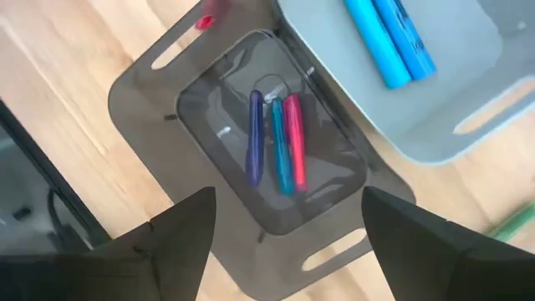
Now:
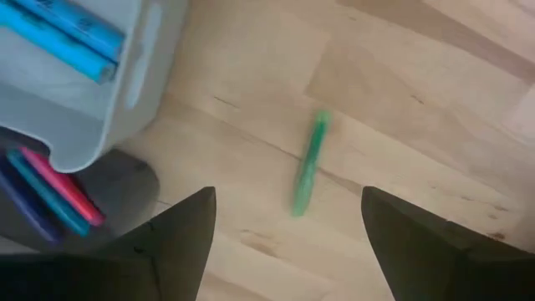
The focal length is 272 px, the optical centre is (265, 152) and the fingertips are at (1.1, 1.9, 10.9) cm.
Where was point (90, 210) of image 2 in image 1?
[304, 176]
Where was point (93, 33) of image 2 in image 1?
[421, 56]
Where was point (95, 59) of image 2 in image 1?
[406, 73]
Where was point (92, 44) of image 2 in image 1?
[413, 62]
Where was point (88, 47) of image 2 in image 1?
[404, 61]
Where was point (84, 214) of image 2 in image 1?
[298, 177]
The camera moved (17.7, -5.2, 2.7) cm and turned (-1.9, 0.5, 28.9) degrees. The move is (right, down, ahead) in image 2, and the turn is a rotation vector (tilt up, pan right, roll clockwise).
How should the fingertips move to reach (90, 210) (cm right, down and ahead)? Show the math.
Match in image 1: (304, 176)
Lens distortion: small
With the camera's turn undone = (304, 176) rotated by (1.9, -0.5, -28.9) degrees = (306, 146)
Shift in x = 306 - 90 = 216 px
Pixels from centre = 306 - 265 = 41 px
Depth = (focal length * move right - pixels from centre * move ahead) / shift = (272 * 17.7 - 41 * 2.7) / 216 = (4814.4 - 110.7) / 216 = 4703.7 / 216 = 21.8 cm
Right of the camera ≈ -14.2 cm
Down from the camera ≈ 4.7 cm
Offset = (right, down, depth) - fingertips = (-14.2, 4.7, 21.8) - (1.1, 1.9, 10.9) = (-15.3, 2.8, 10.9) cm
Would closing now pinch that exact spot? no
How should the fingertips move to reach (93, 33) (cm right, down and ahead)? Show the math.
Match in image 1: (421, 56)
Lens distortion: small
With the camera's turn undone = (421, 56) rotated by (1.9, -0.5, -28.9) degrees = (352, -18)
Shift in x = 352 - 93 = 259 px
Pixels from centre = 352 - 265 = 87 px
Depth = (focal length * move right - pixels from centre * move ahead) / shift = (272 * 17.7 - 87 * 2.7) / 259 = (4814.4 - 234.9) / 259 = 4579.5 / 259 = 17.7 cm
Right of the camera ≈ -11.4 cm
Down from the camera ≈ -7.8 cm
Offset = (right, down, depth) - fingertips = (-11.4, -7.8, 17.7) - (1.1, 1.9, 10.9) = (-12.5, -9.7, 6.8) cm
Would closing now pinch that exact spot? no
